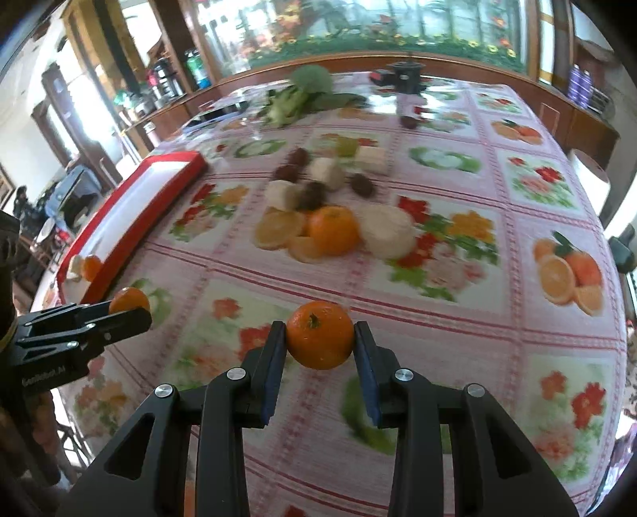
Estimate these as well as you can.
[request] Tell which is farther away: the spot at (202, 71) or the spot at (510, 213).
[reply] the spot at (202, 71)
[request] At what distance from the camera does the spot at (219, 126) appear in mm? Roughly is fine.
[reply] about 424 mm
[request] Is the spot at (225, 222) at a shallower depth than the spot at (503, 217)? (yes/no)
[reply] no
[request] Is the spot at (231, 425) nearer the camera than the spot at (284, 412), or is it the reverse?
[reply] the spot at (231, 425)
[request] Estimate how far the spot at (510, 213) lies from the spot at (231, 425) in the physical scene. Give it in mm. Roughly is fine.
[reply] about 242 mm
